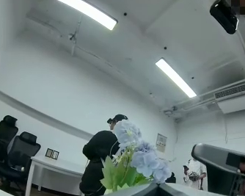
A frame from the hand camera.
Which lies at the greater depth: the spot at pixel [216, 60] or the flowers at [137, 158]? In terms of distance to the camera, between the spot at pixel [216, 60] and the flowers at [137, 158] the larger belongs to the spot at pixel [216, 60].
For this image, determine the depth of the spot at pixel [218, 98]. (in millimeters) The distance between the lens and the spot at pixel [218, 98] is 2001 millimeters.
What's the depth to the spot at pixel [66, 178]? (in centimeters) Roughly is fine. In this image, the depth of the spot at pixel [66, 178] is roughly 201 centimeters.
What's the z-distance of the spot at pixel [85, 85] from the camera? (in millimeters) Looking through the camera, the spot at pixel [85, 85] is about 2916 millimeters away.
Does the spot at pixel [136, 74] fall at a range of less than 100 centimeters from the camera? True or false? False
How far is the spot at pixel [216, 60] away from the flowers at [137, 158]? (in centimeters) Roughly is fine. The vector from the spot at pixel [216, 60] to the flowers at [137, 158] has a length of 287 centimeters.
